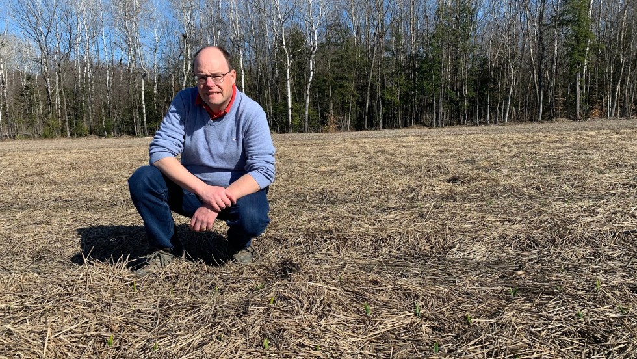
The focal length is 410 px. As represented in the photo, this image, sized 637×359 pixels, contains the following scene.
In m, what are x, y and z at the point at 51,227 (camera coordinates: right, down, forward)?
(-2.03, 0.37, 3.13)

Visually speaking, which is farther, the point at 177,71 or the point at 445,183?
the point at 177,71

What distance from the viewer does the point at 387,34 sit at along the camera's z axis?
29359 mm

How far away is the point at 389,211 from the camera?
11.0 feet

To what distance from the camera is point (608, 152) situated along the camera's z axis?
5.80 m

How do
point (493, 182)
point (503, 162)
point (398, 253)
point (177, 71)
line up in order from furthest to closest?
point (177, 71) > point (503, 162) > point (493, 182) > point (398, 253)

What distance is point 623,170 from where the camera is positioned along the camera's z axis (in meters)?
4.41

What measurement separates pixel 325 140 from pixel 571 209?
970 centimetres

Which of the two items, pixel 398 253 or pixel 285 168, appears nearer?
pixel 398 253

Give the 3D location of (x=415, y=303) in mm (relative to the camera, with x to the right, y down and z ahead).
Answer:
(415, 529, 1753)

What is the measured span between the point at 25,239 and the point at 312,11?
20742mm

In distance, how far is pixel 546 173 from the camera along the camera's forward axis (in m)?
4.50

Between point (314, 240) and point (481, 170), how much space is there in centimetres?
314

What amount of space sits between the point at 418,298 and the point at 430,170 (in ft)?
11.9

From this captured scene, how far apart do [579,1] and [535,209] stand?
84.8 ft

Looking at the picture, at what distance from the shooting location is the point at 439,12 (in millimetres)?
27406

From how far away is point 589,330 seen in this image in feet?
4.95

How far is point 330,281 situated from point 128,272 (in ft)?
3.44

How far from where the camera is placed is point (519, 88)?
104ft

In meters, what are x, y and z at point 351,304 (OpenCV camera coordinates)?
(0.14, 0.53, 1.75)

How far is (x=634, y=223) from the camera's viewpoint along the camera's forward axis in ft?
8.81

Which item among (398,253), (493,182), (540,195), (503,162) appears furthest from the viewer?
(503,162)

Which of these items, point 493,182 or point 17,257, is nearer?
point 17,257
